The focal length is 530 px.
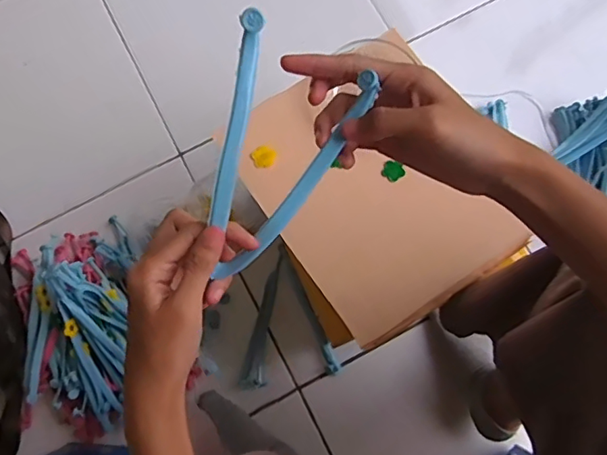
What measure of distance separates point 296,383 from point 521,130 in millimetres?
519

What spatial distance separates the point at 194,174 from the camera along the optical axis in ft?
2.74

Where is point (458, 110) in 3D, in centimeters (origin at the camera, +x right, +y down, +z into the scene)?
(9.1, -6.9, 30.7)

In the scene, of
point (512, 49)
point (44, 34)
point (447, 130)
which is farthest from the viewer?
point (512, 49)

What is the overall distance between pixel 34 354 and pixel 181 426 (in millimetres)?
497

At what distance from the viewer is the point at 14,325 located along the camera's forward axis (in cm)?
72.3

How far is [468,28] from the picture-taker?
1216 millimetres

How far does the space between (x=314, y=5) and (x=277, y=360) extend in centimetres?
58.5

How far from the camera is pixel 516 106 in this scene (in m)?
0.82

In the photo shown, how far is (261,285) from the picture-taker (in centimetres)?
78.7

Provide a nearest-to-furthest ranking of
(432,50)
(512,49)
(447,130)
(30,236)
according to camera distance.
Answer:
(447,130)
(30,236)
(512,49)
(432,50)

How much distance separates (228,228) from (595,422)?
0.30 meters

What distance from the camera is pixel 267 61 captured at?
3.129ft

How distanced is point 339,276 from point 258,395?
293 millimetres

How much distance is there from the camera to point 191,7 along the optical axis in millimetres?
924

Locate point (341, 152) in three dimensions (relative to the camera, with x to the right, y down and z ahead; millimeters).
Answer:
(24, -47, 329)

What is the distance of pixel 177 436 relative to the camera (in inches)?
12.63

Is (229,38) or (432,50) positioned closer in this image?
(229,38)

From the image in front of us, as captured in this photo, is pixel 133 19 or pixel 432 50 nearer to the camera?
pixel 133 19

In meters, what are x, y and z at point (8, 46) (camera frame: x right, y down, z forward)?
(-0.496, -0.306, 0.899)

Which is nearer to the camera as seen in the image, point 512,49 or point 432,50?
point 512,49

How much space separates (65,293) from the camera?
665 mm

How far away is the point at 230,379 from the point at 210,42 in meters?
0.58
